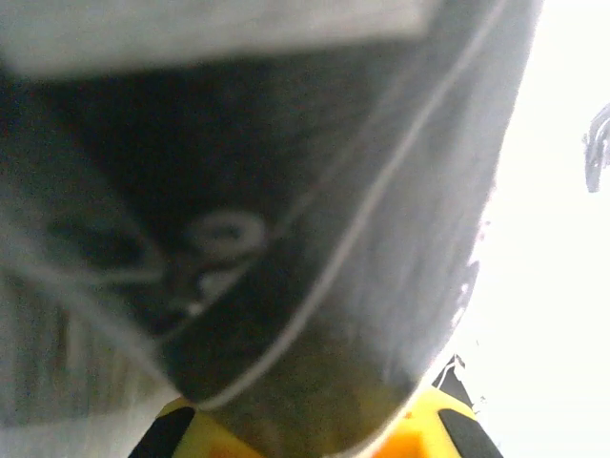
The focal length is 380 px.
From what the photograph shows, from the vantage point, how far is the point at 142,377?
2.96 inches

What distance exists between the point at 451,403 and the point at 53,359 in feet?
0.21

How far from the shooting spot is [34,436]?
0.195ft

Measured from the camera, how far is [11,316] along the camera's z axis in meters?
0.05

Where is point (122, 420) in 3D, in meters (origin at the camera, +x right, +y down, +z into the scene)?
(-0.038, 0.038, 0.074)

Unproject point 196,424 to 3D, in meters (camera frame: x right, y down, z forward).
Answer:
(-0.018, 0.031, 0.058)

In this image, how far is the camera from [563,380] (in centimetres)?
44.8

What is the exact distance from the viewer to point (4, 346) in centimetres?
5.0

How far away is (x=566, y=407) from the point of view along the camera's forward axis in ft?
1.50

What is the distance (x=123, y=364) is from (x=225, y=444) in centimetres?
2.6

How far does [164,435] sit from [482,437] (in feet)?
0.16

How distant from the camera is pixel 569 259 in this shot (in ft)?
1.32

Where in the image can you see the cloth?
[315,219]

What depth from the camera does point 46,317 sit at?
0.179 ft

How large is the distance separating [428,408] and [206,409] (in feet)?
0.12
